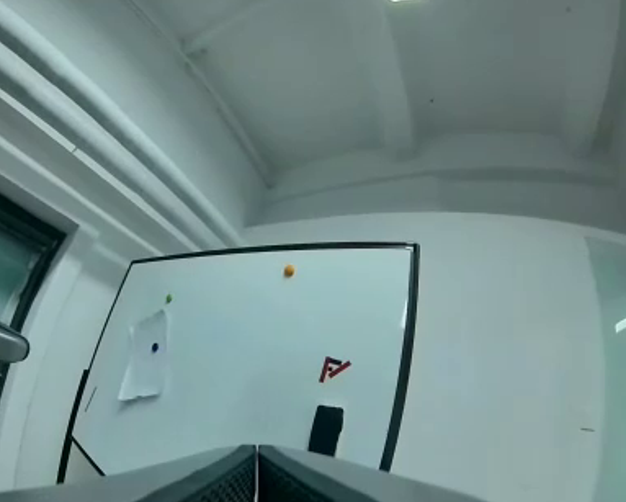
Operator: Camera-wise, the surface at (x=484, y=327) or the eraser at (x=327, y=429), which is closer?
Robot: It's the eraser at (x=327, y=429).
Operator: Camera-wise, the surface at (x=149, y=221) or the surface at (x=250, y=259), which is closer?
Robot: It's the surface at (x=250, y=259).
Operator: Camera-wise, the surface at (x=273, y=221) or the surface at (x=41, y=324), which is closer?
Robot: It's the surface at (x=41, y=324).
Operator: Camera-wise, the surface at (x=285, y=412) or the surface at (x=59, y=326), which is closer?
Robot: It's the surface at (x=285, y=412).
